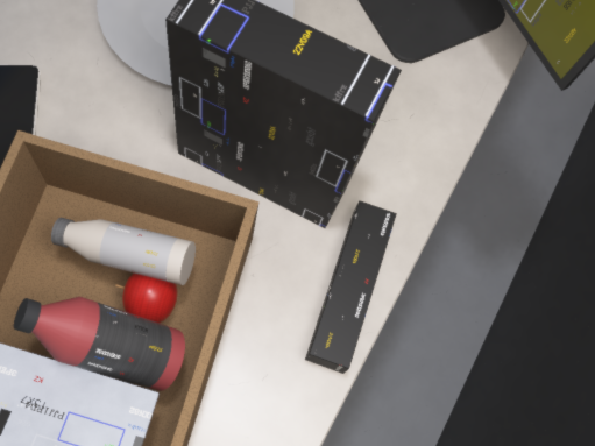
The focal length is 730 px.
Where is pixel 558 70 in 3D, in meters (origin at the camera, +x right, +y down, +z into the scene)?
(0.278, -0.163, 0.806)

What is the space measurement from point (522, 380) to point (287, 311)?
736 mm

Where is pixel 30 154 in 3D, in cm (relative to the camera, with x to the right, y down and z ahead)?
(-28.4, -7.3, 76.3)

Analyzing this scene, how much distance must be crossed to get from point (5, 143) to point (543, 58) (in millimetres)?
621

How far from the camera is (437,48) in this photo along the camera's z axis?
3.139 ft

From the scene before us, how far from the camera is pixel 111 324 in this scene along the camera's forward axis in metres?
0.67

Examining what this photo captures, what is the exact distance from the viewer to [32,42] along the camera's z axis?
0.91 meters

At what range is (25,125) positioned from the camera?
85.9 cm

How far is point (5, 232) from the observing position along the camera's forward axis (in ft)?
2.48

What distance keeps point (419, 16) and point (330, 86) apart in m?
0.41

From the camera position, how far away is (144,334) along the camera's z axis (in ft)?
2.26

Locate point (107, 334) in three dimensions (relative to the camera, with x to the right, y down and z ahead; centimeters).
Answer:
(-17.5, 10.3, 66.5)

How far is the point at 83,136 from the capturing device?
871mm

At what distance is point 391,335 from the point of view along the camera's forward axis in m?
1.79

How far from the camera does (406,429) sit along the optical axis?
1.73 meters

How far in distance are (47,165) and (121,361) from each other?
246mm
